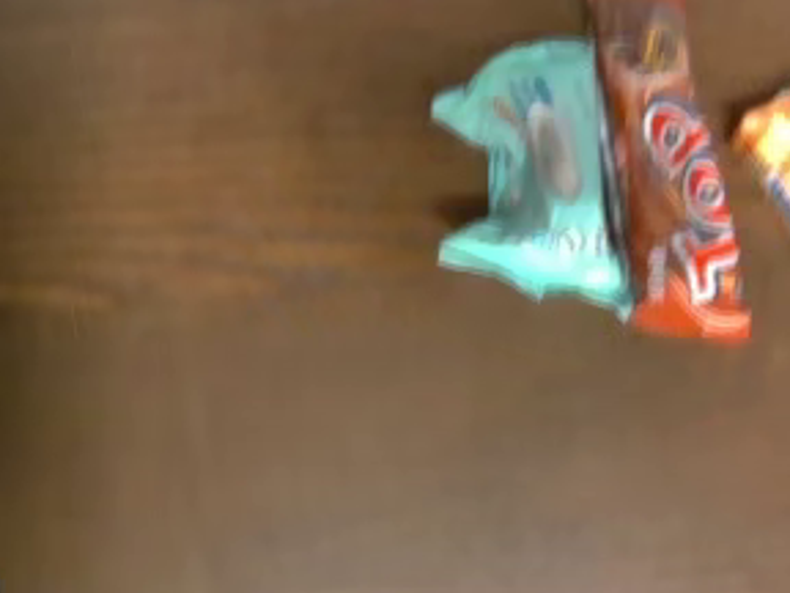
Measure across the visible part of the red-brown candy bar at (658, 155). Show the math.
True size ≈ 4.2 cm
Endpoints: (612, 162), (712, 148)
Size in pixels = √((712 - 612)² + (162 - 148)²) = 101 px
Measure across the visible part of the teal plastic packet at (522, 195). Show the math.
True size ≈ 10.7 cm
Endpoints: (503, 52), (537, 297)
Size in pixels = √((537 - 503)² + (297 - 52)²) = 247 px
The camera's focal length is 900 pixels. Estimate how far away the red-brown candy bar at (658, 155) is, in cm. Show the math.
Distance = focal length × true size / size in pixels = 900 × 4.2 / 101 = 37.4 cm
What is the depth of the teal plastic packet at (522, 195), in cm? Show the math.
Distance = focal length × true size / size in pixels = 900 × 10.7 / 247 = 39.0 cm
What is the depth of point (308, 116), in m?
0.411
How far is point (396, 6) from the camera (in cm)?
42.0
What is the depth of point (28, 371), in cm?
39.4
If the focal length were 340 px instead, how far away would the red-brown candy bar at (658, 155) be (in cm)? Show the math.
Distance = focal length × true size / size in pixels = 340 × 4.2 / 101 = 14.1 cm
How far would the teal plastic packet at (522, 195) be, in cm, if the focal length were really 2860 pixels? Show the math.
Distance = focal length × true size / size in pixels = 2860 × 10.7 / 247 = 123.9 cm
